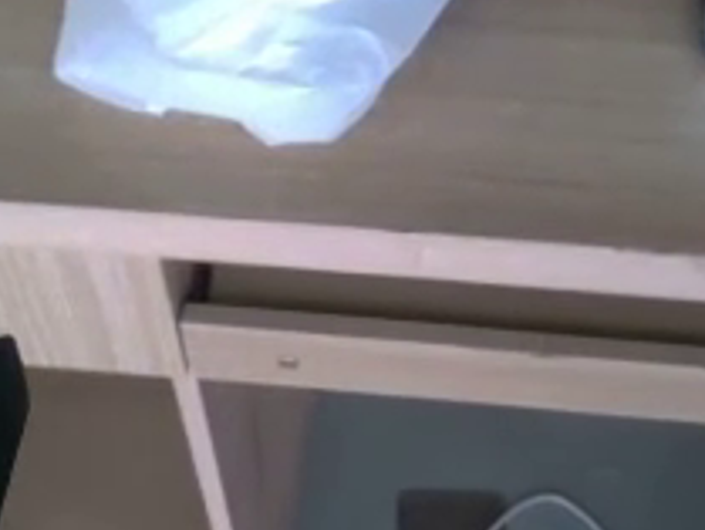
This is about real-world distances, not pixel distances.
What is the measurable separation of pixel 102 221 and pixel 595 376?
248mm

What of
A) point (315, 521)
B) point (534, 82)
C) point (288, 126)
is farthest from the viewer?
point (315, 521)

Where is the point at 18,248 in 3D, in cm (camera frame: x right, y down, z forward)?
(-15.3, -0.6, 52.2)

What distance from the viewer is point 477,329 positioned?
55.5 cm

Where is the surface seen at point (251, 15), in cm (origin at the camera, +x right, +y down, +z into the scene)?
(-3.9, -9.3, 44.8)

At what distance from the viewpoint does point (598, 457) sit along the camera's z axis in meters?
1.183

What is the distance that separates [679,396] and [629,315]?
0.177 ft

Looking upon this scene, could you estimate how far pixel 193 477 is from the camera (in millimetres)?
1038

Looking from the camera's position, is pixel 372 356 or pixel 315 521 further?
pixel 315 521

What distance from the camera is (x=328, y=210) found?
47.7 cm

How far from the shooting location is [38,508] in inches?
40.22

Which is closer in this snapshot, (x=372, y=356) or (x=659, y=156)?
(x=659, y=156)

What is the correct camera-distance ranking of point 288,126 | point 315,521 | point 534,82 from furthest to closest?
1. point 315,521
2. point 534,82
3. point 288,126

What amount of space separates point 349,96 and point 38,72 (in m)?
0.162

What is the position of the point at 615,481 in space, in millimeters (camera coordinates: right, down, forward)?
(273, 226, 1163)

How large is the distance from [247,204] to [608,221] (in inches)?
5.86

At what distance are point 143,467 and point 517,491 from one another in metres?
0.386

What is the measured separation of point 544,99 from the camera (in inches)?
20.60

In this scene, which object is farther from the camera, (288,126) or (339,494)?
(339,494)

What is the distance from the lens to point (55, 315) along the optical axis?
558 mm

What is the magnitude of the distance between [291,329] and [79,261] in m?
0.106

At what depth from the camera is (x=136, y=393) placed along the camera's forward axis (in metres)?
1.105

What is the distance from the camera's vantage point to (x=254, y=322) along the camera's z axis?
558 millimetres
